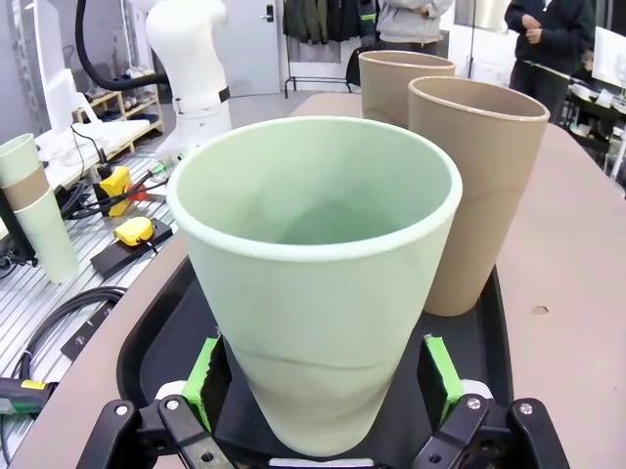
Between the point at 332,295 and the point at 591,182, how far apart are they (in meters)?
0.57

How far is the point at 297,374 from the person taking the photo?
0.343 ft

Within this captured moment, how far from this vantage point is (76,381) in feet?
0.69

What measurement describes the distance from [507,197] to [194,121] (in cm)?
60.0

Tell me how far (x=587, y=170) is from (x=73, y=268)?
89.7 cm

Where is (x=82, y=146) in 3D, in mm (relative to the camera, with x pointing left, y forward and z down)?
(657, 825, -282)

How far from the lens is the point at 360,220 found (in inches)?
6.00

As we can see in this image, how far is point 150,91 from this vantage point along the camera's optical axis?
302.5cm

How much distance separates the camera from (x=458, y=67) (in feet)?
11.14

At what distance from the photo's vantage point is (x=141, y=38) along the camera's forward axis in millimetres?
2965

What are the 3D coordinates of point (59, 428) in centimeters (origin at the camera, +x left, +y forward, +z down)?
(17.9, 17.7, 12.8)

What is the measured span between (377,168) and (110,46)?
3970 mm

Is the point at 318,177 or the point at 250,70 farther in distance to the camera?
the point at 250,70

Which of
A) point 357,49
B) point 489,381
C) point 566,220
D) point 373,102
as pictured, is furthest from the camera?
point 357,49

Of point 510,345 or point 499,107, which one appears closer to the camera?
point 499,107

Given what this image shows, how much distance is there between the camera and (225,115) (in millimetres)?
663

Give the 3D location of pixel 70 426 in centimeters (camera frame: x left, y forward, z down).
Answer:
(16.9, 18.1, 12.5)

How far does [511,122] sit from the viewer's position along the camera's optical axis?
0.15m

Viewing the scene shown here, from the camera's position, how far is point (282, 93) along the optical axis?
397.4cm

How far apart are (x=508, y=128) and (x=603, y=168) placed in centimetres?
301.6

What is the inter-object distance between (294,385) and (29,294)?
618 millimetres

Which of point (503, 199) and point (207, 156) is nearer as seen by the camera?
point (207, 156)

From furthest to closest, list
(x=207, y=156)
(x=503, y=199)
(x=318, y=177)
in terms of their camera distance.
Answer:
(x=503, y=199), (x=318, y=177), (x=207, y=156)
